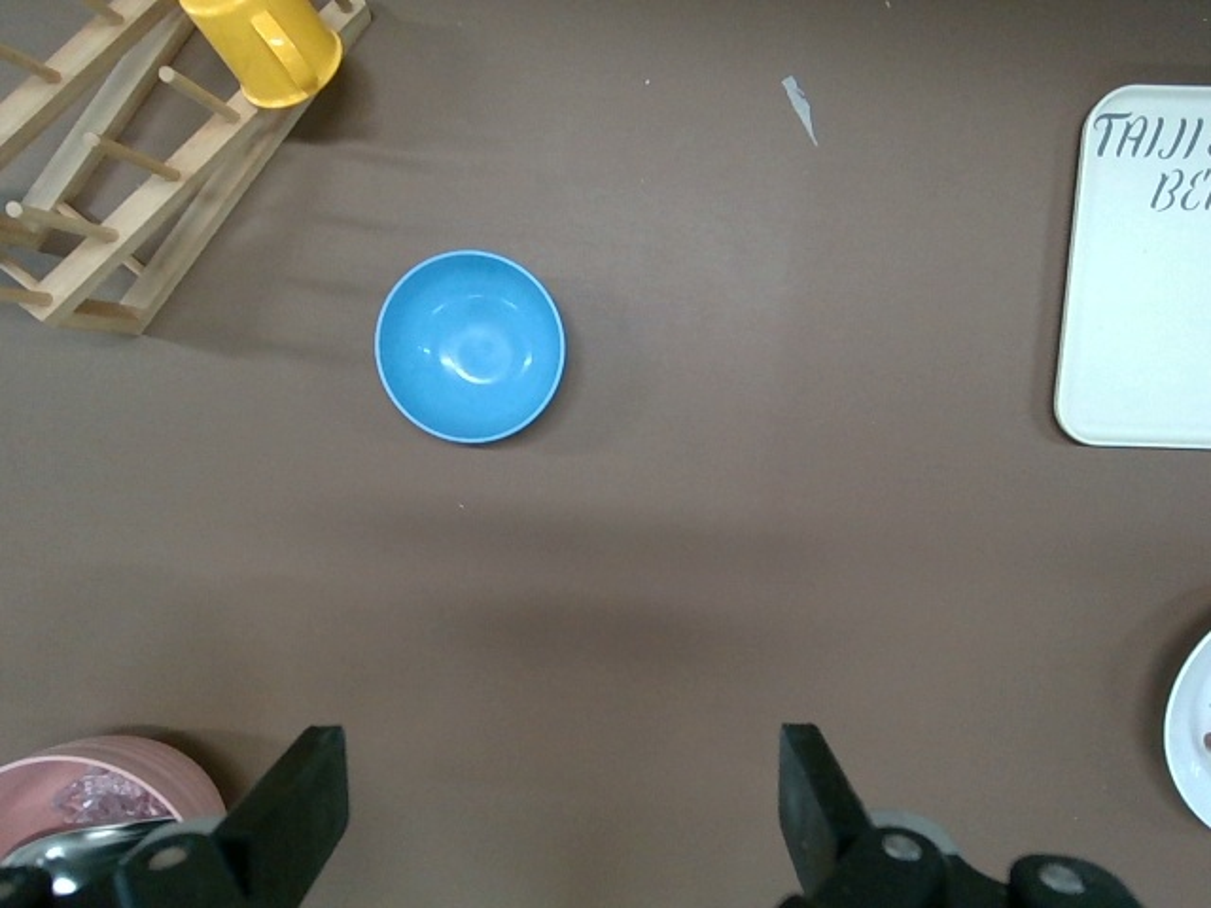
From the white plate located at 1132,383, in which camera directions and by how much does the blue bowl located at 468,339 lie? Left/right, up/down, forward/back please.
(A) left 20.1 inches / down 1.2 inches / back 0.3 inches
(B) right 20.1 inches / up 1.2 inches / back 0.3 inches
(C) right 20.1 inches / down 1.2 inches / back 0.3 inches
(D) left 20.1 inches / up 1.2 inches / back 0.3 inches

D

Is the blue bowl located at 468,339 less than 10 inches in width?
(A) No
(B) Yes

B

